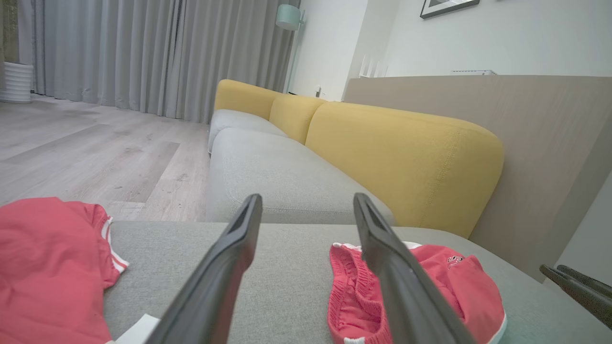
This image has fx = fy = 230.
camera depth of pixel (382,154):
93 centimetres
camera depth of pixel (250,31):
310 centimetres
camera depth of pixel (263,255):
32 centimetres
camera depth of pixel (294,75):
306 centimetres
